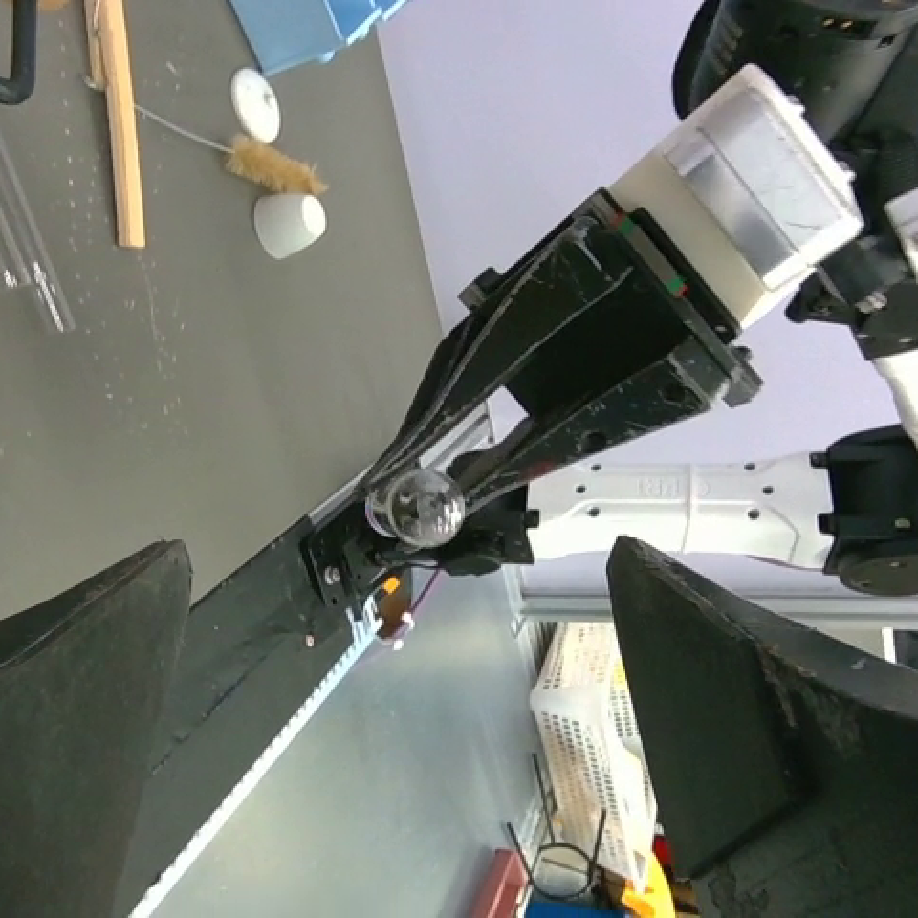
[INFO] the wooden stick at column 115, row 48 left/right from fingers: left by 15.5 centimetres
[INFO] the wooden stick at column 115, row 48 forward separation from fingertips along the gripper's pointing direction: 35.1 centimetres
